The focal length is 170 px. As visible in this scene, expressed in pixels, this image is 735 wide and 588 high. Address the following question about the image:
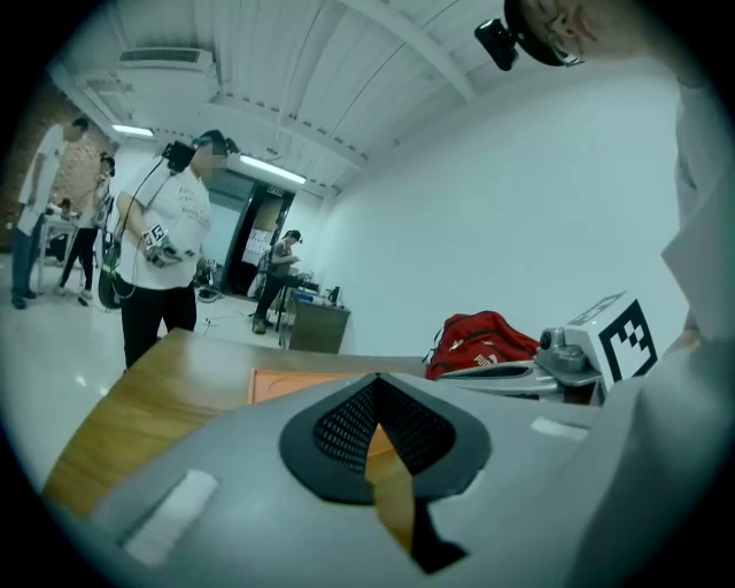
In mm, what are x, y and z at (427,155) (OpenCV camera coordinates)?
(478, -1145, 1178)

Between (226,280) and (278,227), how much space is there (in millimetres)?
1572

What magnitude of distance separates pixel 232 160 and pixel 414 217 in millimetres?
3908

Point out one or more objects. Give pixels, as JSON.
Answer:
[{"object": "box", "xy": [296, 383]}]

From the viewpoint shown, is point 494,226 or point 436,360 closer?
point 436,360

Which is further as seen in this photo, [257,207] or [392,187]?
[257,207]

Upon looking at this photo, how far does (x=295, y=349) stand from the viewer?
1334 millimetres

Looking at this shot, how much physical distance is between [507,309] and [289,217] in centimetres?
377.3

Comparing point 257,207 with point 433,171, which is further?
point 257,207

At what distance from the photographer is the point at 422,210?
43.69 inches

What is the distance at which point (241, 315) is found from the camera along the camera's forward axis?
2245mm

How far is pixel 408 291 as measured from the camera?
105.5 cm

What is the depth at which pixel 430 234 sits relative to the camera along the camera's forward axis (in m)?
1.008

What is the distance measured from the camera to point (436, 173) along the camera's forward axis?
105.5 cm

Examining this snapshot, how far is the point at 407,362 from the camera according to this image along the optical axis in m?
0.678

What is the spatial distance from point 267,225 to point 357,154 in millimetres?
2419

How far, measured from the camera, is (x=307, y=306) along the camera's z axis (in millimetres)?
1354

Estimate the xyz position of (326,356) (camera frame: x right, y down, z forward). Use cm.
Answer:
(-13.9, 20.4, 53.0)
